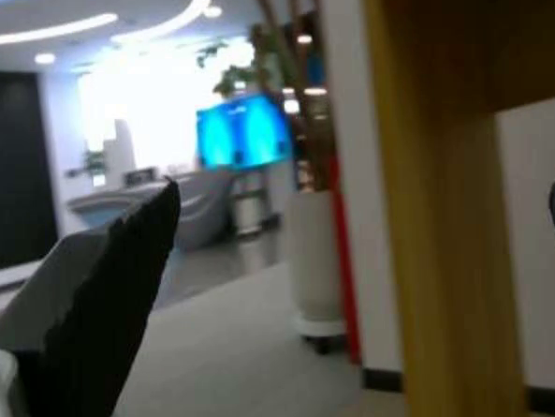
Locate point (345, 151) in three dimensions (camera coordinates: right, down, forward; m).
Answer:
(0.208, -0.128, 1.352)

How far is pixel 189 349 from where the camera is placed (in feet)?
7.34

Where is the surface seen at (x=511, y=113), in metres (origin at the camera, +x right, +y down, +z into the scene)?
(0.554, -0.168, 1.015)

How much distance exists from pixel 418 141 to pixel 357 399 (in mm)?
873

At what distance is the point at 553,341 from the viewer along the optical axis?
3.230 ft

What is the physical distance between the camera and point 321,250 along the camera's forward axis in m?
1.68

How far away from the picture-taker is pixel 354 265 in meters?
1.36

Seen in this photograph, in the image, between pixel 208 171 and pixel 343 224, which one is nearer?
pixel 343 224

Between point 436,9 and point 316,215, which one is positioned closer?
point 436,9

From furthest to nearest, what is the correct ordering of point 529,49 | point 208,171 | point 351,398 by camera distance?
1. point 208,171
2. point 351,398
3. point 529,49

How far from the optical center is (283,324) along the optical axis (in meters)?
2.22

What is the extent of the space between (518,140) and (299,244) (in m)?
0.88

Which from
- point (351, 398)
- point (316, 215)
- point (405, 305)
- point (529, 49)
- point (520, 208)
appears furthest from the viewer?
point (316, 215)

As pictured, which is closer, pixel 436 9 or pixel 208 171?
pixel 436 9

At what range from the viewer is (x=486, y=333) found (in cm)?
69.2

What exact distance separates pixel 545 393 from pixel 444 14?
739mm

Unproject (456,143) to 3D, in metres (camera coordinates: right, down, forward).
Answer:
(0.272, -0.073, 0.663)

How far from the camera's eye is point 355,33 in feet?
4.19

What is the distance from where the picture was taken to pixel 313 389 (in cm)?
145.5

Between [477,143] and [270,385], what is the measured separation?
1072mm

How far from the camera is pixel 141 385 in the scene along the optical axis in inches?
74.15

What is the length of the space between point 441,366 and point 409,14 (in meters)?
0.35

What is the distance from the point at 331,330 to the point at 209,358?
0.61m
